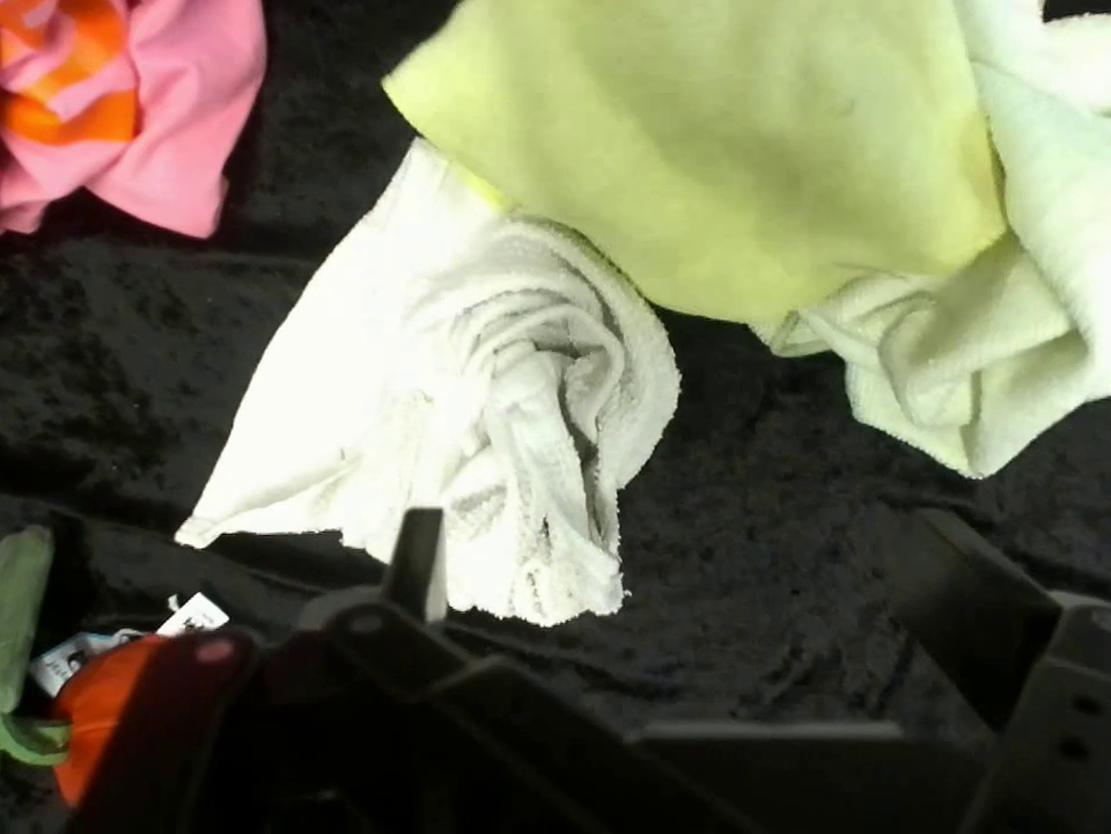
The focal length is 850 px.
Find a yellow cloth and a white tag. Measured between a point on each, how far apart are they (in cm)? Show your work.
Yellow cloth: pixel (745, 134), depth ~ 26.5 cm
White tag: pixel (195, 609), depth ~ 39.4 cm
Difference across the image ~ 28.3 cm
Depth difference = 39.4 - 26.5 = 12.9 cm
Straight-line distance = sqrt(difference across the image**2 + depth difference**2) = sqrt(28.3**2 + 12.9**2) = 31.1 cm
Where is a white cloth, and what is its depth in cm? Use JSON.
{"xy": [462, 386], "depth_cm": 32.5}
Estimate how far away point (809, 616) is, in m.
0.396
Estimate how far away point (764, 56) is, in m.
0.252
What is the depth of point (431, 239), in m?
0.332
